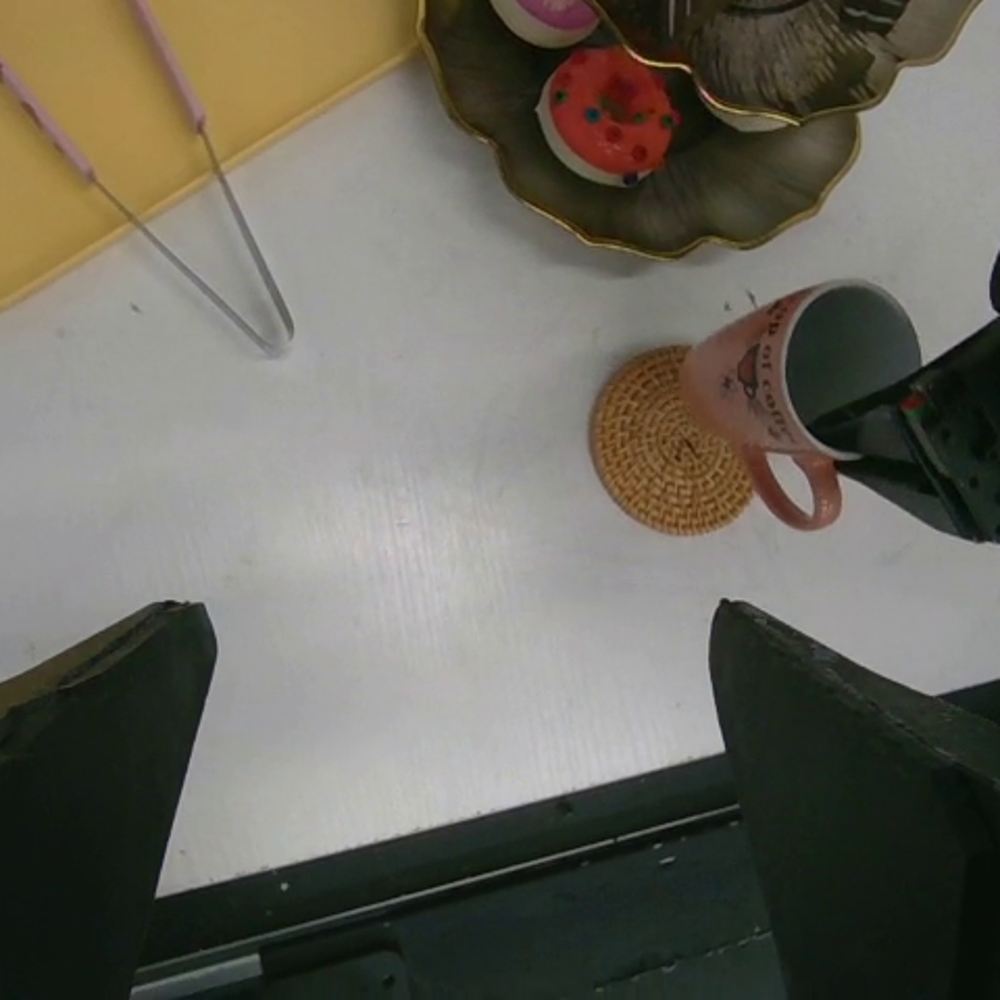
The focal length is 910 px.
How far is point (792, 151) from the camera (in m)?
0.47
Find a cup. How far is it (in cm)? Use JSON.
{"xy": [823, 348], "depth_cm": 36.4}
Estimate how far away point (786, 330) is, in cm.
32.9
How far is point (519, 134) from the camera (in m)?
0.44
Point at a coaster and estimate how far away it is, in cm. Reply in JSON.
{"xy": [669, 467], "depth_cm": 47.3}
